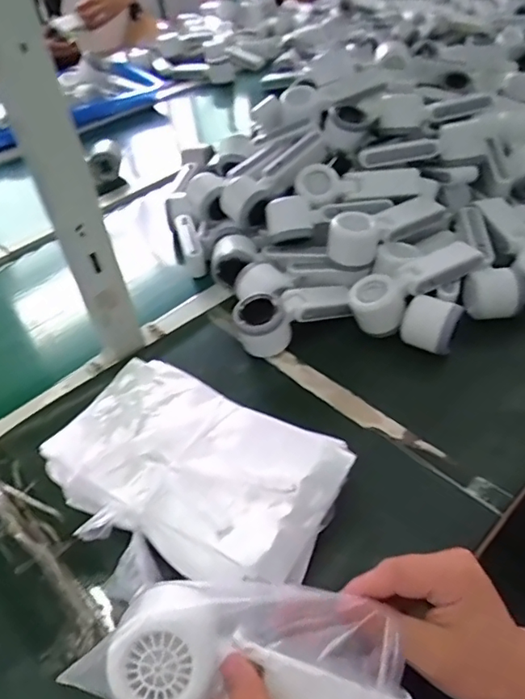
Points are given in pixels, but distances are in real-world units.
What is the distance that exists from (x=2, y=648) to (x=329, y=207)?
0.585 meters

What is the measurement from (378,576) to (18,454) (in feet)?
1.223

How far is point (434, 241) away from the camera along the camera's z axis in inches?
29.32

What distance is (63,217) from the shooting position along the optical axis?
0.501 metres

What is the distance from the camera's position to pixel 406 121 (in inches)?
31.40

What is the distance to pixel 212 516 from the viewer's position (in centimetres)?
42.2

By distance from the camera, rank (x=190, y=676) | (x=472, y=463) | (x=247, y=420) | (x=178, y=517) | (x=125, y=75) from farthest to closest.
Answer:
(x=125, y=75)
(x=472, y=463)
(x=247, y=420)
(x=178, y=517)
(x=190, y=676)

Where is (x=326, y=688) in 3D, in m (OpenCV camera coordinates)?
(0.035, 0.183, 0.288)

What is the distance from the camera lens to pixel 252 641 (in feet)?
0.999

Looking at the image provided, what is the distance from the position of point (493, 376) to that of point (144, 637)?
443 mm

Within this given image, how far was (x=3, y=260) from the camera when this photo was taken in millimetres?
852

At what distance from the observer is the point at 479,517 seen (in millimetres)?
478

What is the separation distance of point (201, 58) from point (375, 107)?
732mm

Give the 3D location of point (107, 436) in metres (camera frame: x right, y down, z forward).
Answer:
(-0.139, 0.078, 0.479)

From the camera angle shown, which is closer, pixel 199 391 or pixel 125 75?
pixel 199 391

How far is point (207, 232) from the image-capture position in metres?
0.770

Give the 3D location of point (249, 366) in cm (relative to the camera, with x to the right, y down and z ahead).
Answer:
(-1.6, 2.0, 63.1)

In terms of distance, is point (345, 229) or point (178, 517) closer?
point (178, 517)

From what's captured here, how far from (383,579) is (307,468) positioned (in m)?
0.138

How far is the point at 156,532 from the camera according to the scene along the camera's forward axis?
16.84 inches

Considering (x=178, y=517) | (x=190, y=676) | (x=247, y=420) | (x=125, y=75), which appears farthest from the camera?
(x=125, y=75)

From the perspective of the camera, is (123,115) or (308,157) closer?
(308,157)

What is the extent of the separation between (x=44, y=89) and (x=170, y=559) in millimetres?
391
